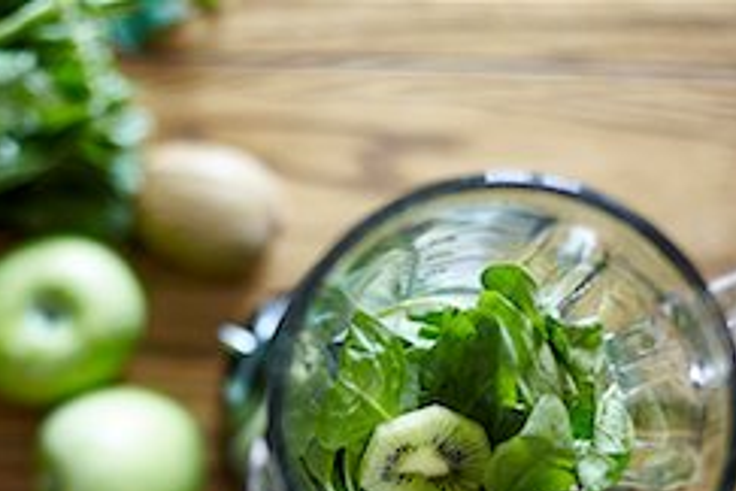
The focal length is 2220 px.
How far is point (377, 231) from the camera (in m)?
0.795
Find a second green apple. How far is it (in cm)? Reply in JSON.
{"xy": [56, 319], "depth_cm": 93.1}
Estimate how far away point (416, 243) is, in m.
0.802
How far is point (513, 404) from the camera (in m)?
0.732
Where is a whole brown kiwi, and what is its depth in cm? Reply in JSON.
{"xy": [207, 207], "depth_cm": 93.9}
